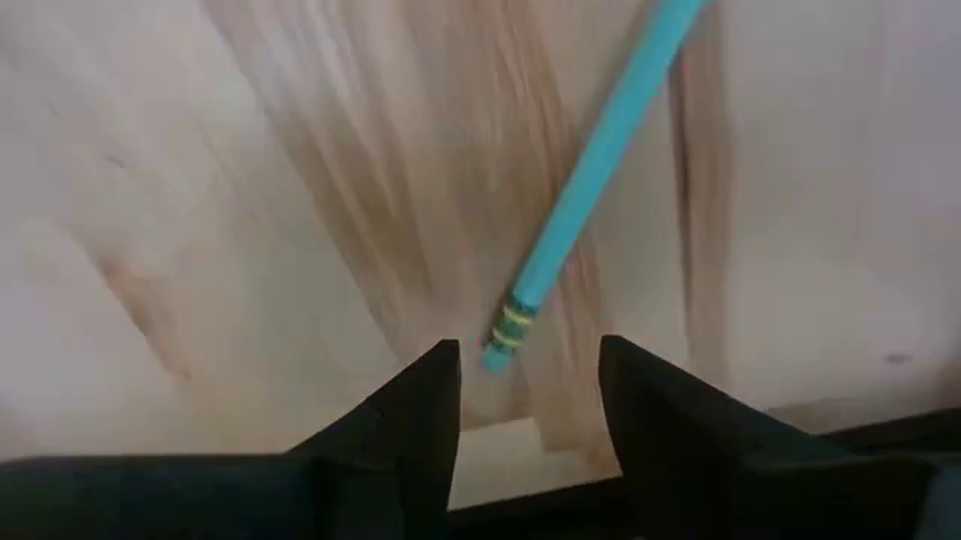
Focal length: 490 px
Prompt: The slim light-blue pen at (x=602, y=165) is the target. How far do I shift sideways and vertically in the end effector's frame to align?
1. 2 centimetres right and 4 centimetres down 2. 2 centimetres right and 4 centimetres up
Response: 2

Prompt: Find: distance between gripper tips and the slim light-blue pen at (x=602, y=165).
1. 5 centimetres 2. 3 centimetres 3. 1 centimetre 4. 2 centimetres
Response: 1

